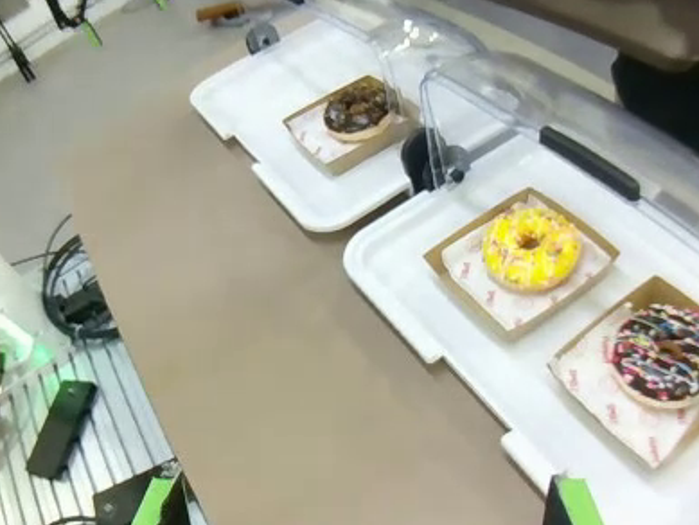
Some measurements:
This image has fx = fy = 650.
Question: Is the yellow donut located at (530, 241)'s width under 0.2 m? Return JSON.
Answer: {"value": true}

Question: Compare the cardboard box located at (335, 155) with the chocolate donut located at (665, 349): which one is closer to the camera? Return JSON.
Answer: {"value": "chocolate donut"}

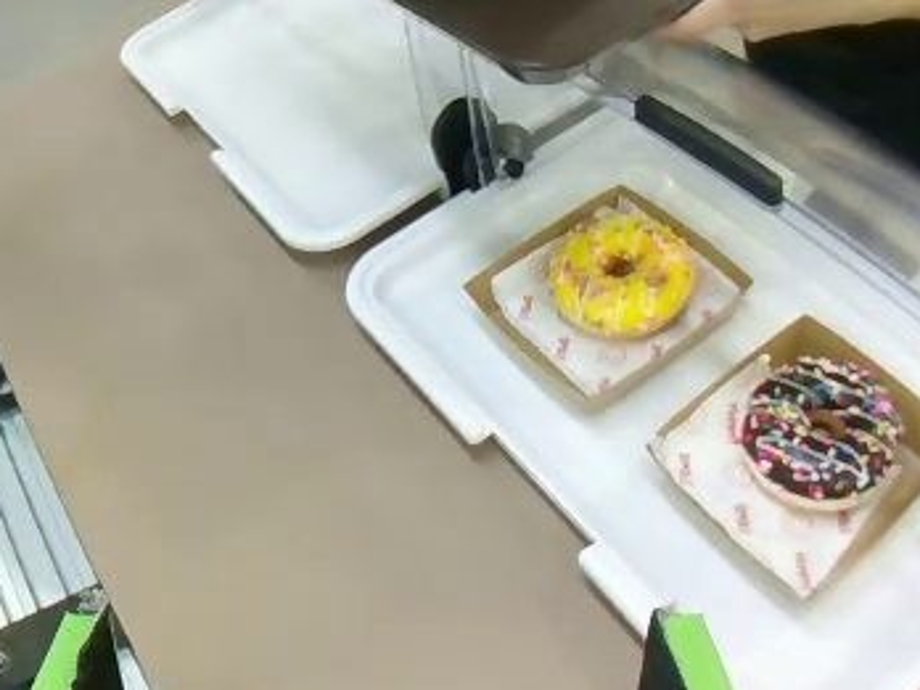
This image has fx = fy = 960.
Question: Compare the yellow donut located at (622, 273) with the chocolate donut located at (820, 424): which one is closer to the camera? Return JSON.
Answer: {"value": "chocolate donut"}

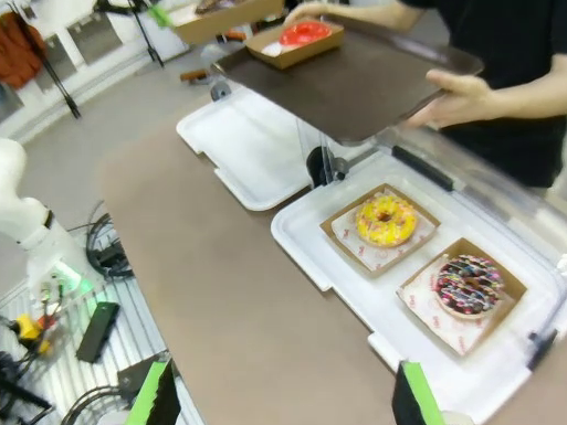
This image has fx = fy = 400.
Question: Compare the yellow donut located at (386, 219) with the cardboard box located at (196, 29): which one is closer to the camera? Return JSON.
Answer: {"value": "cardboard box"}

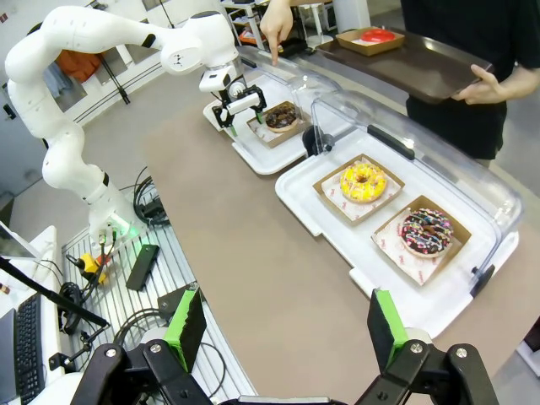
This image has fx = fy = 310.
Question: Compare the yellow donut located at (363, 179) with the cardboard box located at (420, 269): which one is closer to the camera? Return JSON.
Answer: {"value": "cardboard box"}

